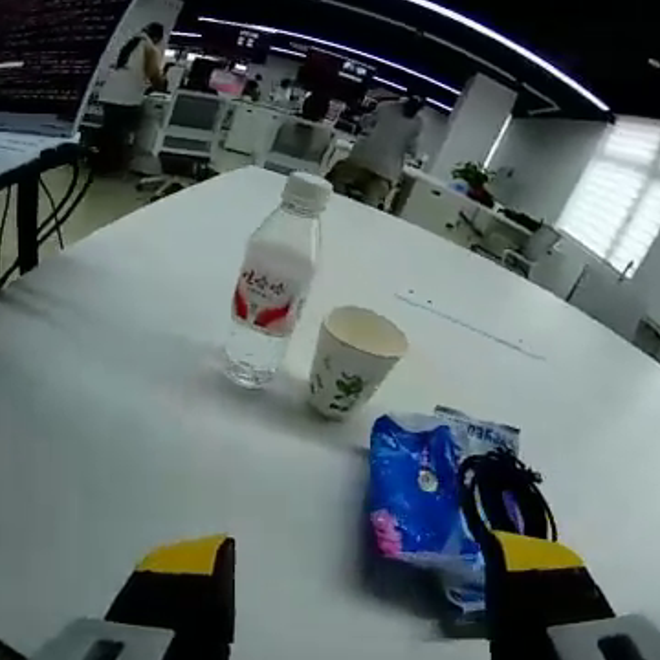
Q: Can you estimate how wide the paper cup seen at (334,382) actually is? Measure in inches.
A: 2.3 inches.
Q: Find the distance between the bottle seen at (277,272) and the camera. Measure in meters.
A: 0.258 meters.
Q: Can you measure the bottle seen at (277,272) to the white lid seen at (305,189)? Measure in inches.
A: 2.4 inches.
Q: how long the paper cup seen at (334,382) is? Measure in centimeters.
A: 9.8 centimeters.
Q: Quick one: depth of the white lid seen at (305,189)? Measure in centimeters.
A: 23.7 centimeters.
